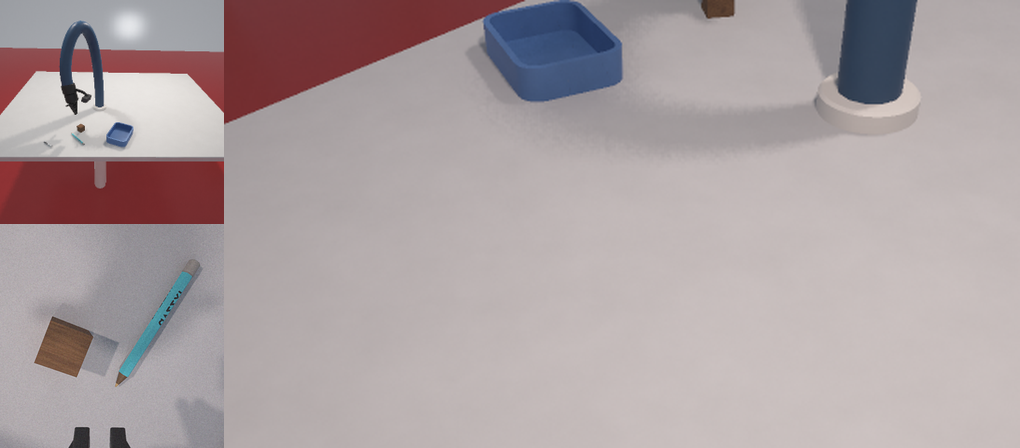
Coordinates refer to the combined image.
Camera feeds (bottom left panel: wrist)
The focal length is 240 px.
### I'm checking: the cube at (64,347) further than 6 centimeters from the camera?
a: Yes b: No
a

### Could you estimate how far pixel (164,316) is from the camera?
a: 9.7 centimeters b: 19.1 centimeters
b

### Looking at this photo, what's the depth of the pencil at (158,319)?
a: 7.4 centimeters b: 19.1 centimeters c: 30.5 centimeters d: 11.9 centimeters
b

